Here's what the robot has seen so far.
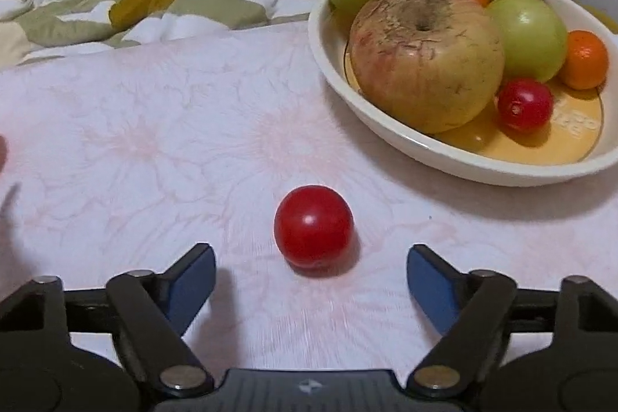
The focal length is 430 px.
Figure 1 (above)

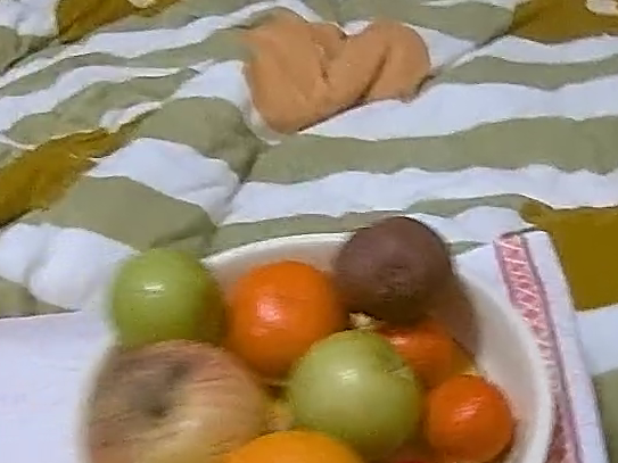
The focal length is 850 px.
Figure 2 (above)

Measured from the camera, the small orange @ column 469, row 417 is 330 millimetres away.
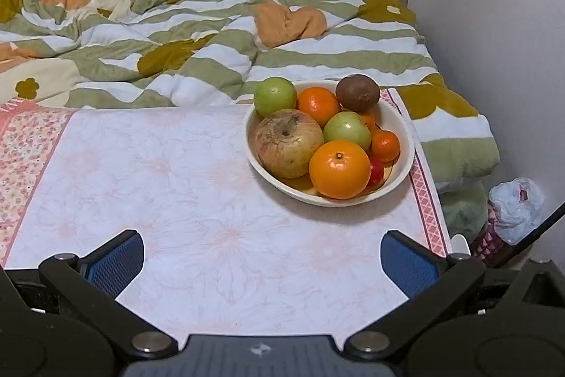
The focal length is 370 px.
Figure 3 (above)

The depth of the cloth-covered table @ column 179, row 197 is 399 millimetres.
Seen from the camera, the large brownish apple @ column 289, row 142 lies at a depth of 371 millimetres.
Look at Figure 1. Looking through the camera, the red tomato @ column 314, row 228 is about 158 millimetres away.
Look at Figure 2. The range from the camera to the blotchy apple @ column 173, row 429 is 303 millimetres.
